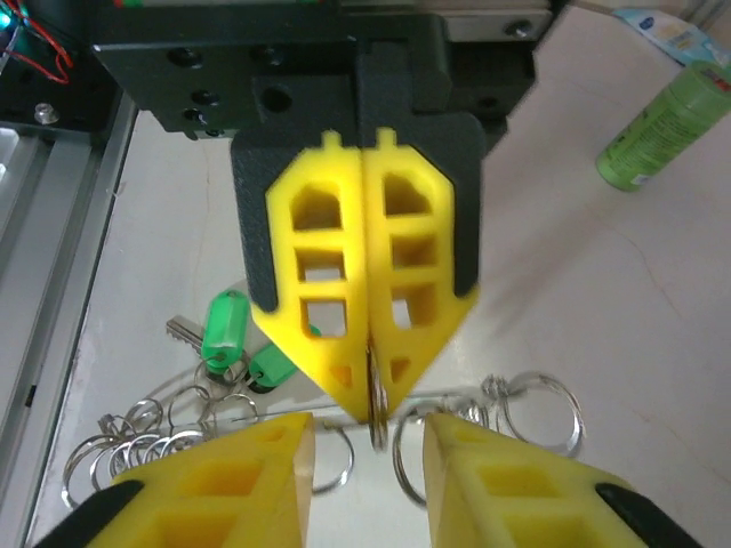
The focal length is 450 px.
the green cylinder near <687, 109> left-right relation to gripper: Right
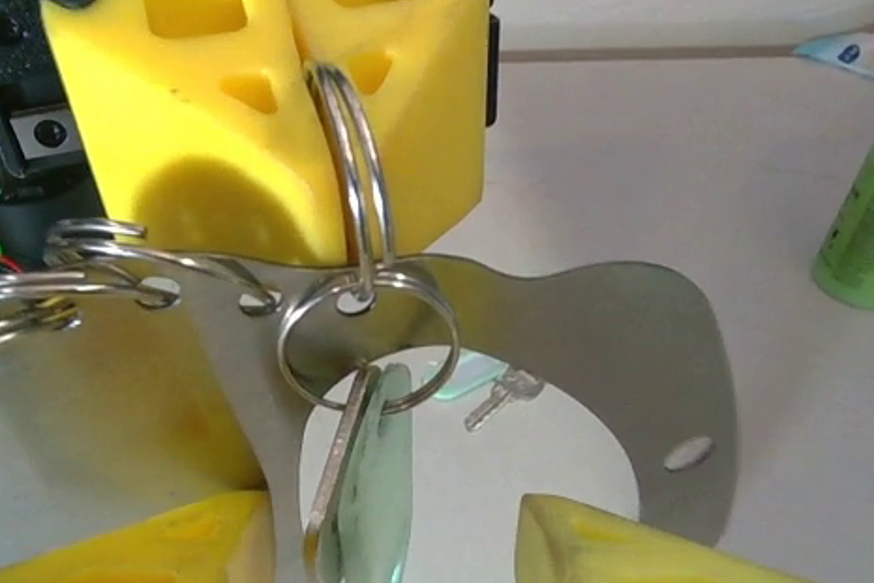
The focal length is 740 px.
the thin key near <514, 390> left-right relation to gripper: Right
